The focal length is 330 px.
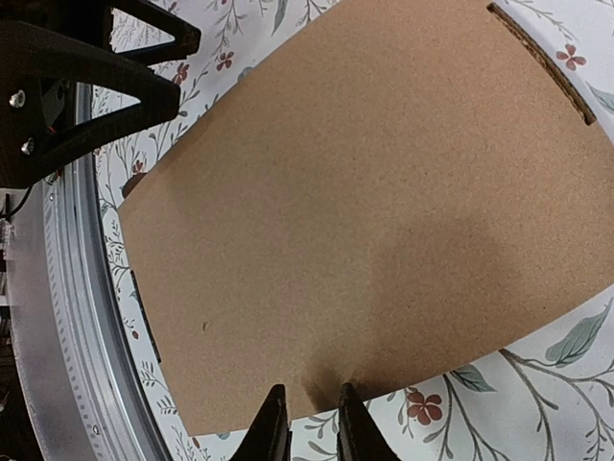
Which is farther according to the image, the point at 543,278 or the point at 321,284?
the point at 321,284

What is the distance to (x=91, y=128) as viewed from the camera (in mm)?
103

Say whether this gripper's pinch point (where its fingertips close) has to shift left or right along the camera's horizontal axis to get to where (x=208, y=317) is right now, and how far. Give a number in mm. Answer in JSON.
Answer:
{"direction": "left", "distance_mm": 41}

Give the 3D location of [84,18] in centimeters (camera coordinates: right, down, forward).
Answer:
(-12.6, -11.8, 12.8)

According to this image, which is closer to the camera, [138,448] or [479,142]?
[479,142]

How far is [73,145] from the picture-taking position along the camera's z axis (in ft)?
0.334

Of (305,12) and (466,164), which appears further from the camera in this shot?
(305,12)

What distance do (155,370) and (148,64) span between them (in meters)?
0.196

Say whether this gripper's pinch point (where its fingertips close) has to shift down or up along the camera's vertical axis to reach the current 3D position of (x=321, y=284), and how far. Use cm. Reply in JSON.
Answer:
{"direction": "up", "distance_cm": 3.5}

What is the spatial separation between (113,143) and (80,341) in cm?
19.5

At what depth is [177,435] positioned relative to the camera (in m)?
0.179

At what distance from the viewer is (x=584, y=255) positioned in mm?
64

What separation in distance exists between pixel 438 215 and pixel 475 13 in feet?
0.220

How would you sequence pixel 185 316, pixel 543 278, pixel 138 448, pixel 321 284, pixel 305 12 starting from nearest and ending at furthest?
pixel 543 278 < pixel 321 284 < pixel 185 316 < pixel 305 12 < pixel 138 448

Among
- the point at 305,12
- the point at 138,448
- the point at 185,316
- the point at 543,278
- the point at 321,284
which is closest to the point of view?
the point at 543,278

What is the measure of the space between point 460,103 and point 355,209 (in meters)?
0.045

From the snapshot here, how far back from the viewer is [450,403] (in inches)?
4.15

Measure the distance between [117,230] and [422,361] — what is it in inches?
9.22

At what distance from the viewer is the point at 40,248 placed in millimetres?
345

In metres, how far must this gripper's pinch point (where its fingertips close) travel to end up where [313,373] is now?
0.009

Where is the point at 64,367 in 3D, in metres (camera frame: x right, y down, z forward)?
(-0.285, 0.162, 0.285)

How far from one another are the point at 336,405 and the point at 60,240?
1.156 ft

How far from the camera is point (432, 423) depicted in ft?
0.353

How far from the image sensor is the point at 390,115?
0.093 m

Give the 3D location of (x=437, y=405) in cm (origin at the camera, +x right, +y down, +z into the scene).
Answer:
(5.0, 6.9, 10.8)

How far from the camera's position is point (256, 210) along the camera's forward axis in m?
0.116

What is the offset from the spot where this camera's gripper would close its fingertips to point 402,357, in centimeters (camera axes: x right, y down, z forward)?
(2.6, -1.5, -0.6)
